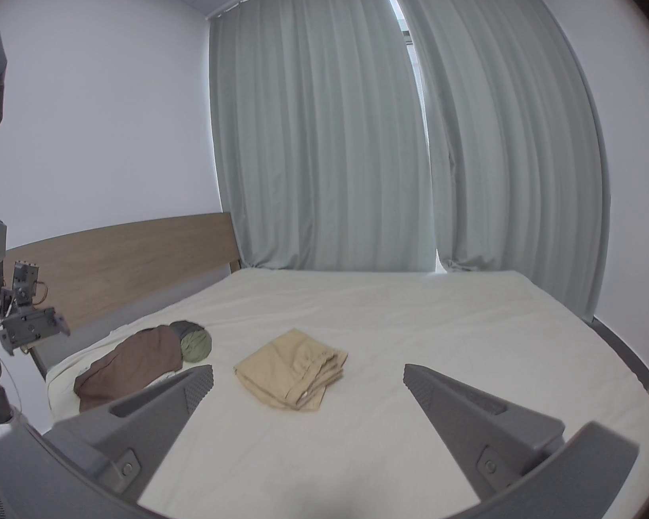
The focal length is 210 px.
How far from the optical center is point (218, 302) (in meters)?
0.953

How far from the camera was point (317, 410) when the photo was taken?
0.377 m

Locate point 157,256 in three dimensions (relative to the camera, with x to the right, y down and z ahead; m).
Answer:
(-0.925, -0.024, 0.929)

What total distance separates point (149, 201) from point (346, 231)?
1241mm

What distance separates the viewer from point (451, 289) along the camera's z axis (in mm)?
919

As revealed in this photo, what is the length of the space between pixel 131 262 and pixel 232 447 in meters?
1.009

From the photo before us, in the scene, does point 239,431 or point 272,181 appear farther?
point 272,181

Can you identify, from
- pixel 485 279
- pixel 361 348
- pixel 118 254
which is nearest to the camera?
pixel 361 348

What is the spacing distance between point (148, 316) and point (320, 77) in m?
1.724

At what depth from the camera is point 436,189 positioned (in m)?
1.084

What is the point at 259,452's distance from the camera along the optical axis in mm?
278

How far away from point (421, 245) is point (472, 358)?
83.5cm

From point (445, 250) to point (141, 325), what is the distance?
167.3 cm

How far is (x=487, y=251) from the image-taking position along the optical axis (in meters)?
1.070

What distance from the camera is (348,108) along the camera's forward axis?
1093 mm

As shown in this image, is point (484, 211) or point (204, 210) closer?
point (484, 211)

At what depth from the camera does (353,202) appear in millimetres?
1251

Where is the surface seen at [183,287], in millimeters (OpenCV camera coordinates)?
(-883, 172, 1116)

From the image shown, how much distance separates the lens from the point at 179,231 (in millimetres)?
1080

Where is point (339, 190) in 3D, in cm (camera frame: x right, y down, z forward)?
(10.1, -43.5, 127.1)

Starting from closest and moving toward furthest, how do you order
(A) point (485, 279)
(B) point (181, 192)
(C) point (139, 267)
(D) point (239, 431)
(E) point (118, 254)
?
(D) point (239, 431), (E) point (118, 254), (C) point (139, 267), (A) point (485, 279), (B) point (181, 192)

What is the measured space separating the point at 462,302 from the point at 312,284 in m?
0.759

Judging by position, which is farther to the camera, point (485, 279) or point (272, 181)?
point (272, 181)
